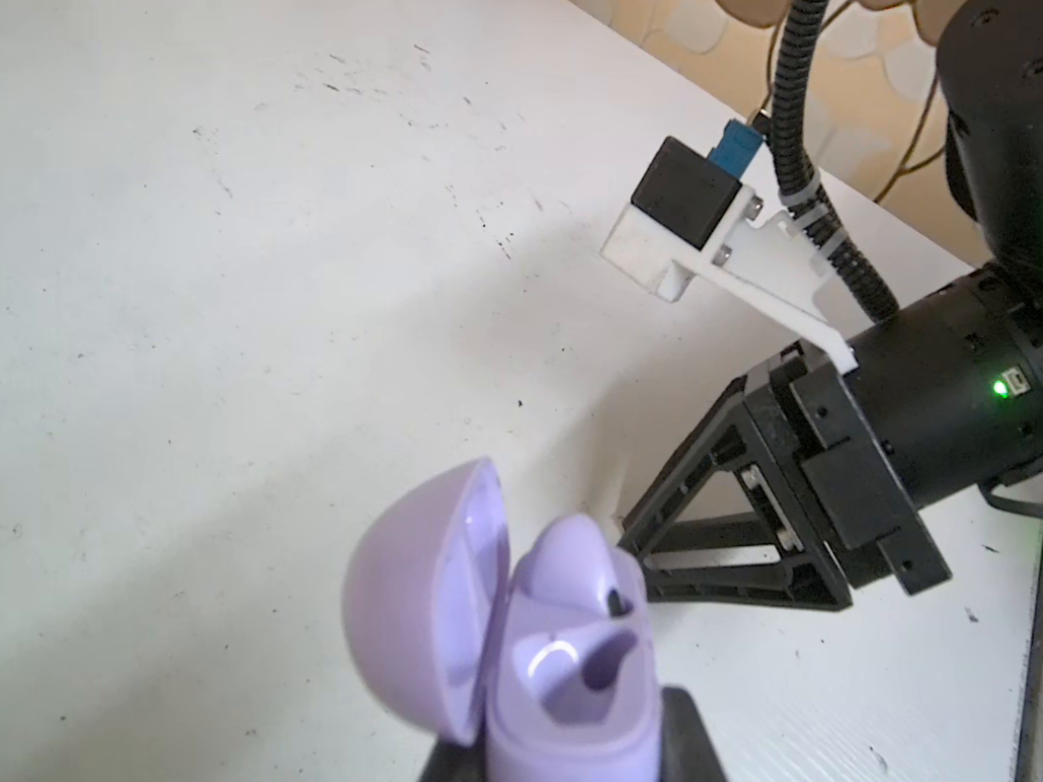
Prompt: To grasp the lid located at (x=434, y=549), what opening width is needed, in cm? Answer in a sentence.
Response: The lid located at (x=434, y=549) is approximately 2.1 cm in width.

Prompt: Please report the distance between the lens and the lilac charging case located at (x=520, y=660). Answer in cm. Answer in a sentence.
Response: From the viewpoint of this photo, the lilac charging case located at (x=520, y=660) is 8.0 cm away.

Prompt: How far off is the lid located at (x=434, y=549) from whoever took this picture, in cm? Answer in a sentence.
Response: From the viewpoint of this photo, the lid located at (x=434, y=549) is 8.3 cm away.

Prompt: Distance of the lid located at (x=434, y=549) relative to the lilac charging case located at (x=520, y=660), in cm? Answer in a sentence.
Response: In the real scene, the lilac charging case located at (x=520, y=660) and the lid located at (x=434, y=549) are separated by 1.6 cm, point to point.

